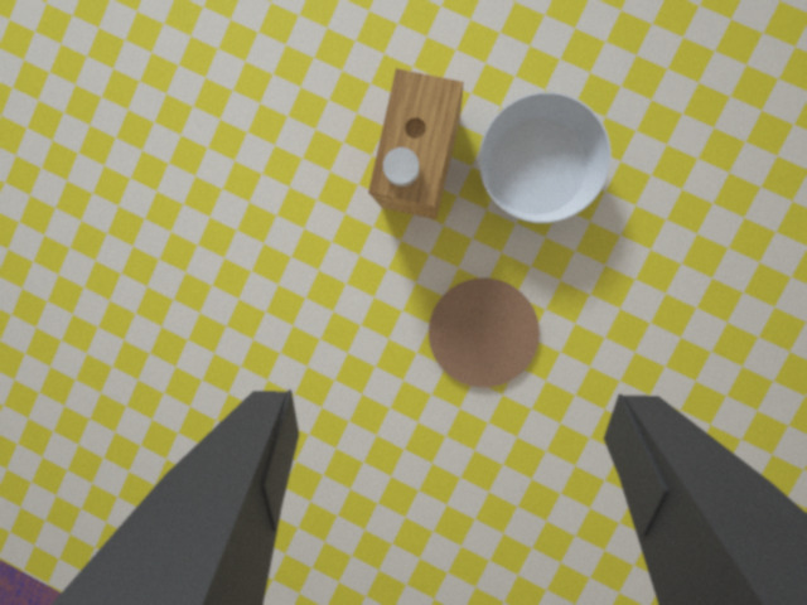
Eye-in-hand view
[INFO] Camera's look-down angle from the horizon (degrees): 85
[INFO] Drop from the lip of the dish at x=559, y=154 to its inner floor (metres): 0.028
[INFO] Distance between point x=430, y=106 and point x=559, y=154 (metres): 0.116
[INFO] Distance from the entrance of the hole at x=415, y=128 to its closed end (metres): 0.006
